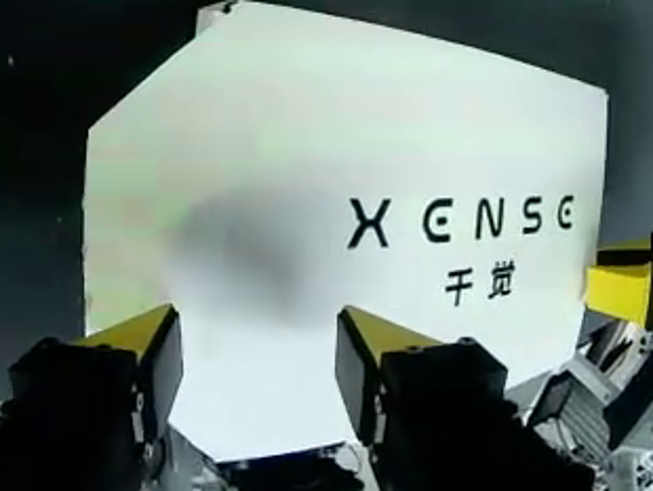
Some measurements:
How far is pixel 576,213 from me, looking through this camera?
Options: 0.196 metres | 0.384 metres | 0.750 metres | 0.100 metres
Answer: 0.196 metres
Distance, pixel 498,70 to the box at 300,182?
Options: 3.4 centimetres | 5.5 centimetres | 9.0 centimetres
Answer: 9.0 centimetres
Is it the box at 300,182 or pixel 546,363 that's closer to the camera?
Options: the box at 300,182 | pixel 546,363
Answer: the box at 300,182
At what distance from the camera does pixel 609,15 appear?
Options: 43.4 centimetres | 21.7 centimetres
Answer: 21.7 centimetres
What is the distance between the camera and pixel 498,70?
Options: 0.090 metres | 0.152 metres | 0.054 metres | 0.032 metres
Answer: 0.152 metres
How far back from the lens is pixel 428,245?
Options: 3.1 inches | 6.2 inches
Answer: 6.2 inches
